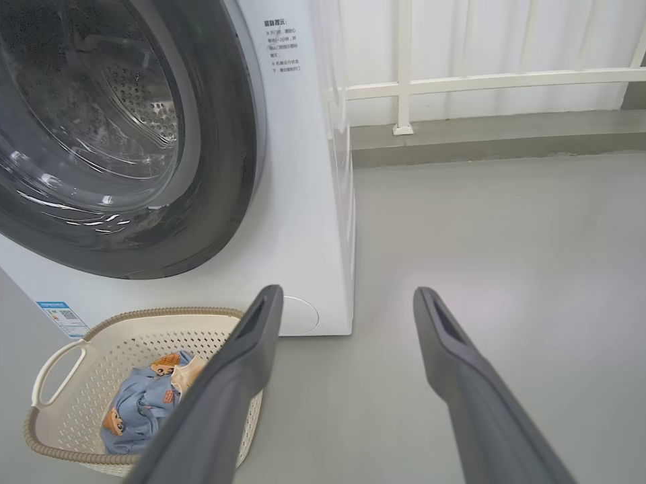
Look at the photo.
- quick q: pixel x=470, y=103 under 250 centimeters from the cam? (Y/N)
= Y
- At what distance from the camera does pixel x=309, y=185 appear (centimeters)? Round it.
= 41
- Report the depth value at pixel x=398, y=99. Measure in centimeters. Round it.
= 113
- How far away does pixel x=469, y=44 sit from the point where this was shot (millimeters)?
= 1032
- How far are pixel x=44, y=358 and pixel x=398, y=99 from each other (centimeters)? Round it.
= 117
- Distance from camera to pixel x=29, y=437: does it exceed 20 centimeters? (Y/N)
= Y
